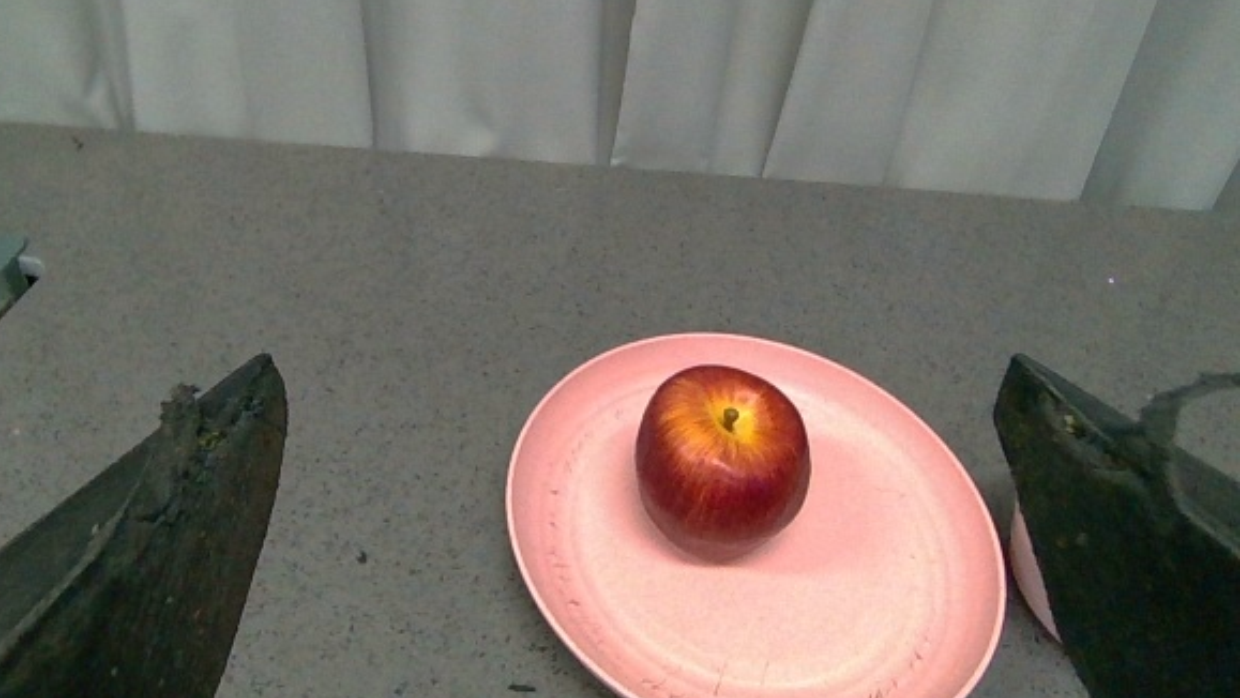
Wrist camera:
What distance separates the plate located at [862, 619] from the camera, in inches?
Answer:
14.7 in
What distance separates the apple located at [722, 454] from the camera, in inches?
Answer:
14.3 in
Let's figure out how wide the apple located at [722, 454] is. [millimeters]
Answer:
76 mm
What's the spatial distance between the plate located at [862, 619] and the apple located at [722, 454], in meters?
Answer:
0.100 m
